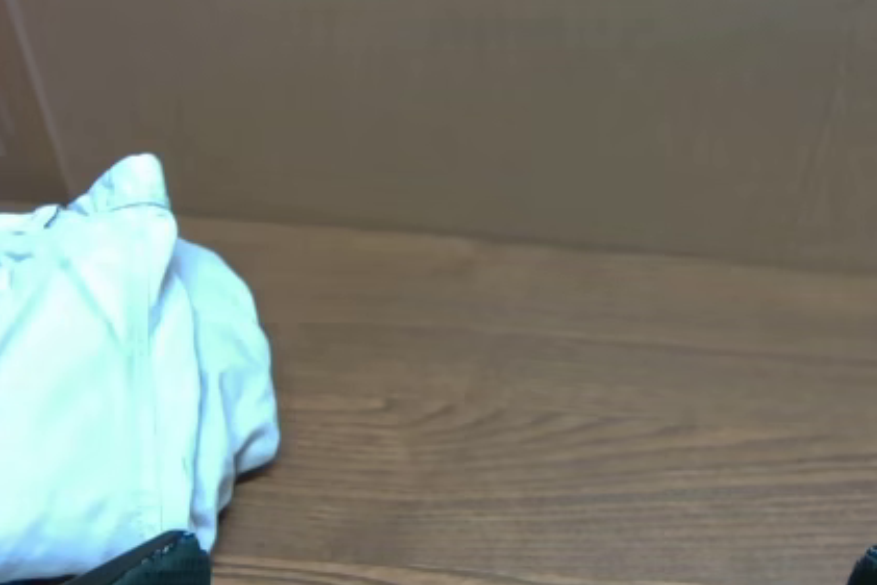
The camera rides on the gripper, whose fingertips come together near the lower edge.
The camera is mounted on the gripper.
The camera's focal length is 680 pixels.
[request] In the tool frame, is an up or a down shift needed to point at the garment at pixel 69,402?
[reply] down
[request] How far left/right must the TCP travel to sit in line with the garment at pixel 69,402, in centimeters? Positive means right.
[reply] -19.0
